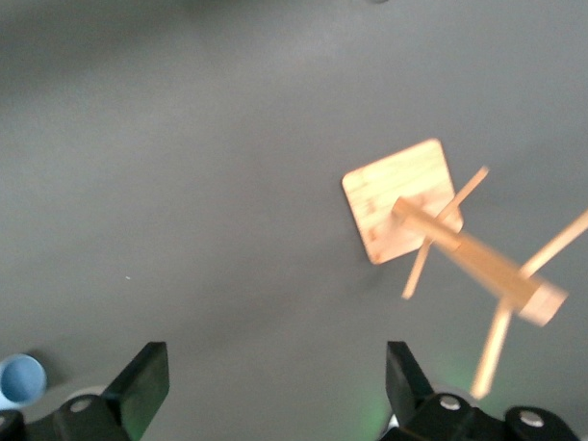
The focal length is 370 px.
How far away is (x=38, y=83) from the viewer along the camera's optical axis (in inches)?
20.57

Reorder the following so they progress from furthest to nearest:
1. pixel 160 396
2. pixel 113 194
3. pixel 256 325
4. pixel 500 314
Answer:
1. pixel 256 325
2. pixel 113 194
3. pixel 500 314
4. pixel 160 396

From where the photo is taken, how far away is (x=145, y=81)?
53.1 cm

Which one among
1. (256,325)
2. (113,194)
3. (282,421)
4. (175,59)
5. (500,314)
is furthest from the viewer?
(282,421)

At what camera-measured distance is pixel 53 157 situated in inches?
21.65

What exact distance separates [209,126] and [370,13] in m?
0.281

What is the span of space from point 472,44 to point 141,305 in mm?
658

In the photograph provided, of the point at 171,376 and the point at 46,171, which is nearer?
the point at 46,171

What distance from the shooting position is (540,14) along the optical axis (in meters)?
0.538

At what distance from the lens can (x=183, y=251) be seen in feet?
1.970

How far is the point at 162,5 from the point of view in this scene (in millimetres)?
507

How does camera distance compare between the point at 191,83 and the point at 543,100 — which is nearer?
the point at 191,83

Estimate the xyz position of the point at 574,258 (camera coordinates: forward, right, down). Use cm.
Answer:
(64.6, 49.1, 6.7)

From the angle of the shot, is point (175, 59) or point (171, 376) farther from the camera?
point (171, 376)

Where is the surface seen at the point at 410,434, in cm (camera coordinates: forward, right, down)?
(8.5, 2.7, 5.0)

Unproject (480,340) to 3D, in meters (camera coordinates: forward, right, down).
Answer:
(0.679, 0.344, 0.221)

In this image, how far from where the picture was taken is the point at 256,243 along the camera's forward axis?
604 mm

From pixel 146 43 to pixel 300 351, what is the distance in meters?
0.548

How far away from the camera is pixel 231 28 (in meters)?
0.519

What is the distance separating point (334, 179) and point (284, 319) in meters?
0.255

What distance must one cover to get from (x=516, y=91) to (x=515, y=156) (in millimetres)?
99

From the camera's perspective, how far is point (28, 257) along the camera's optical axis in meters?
0.587

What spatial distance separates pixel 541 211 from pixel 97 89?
72.2 centimetres
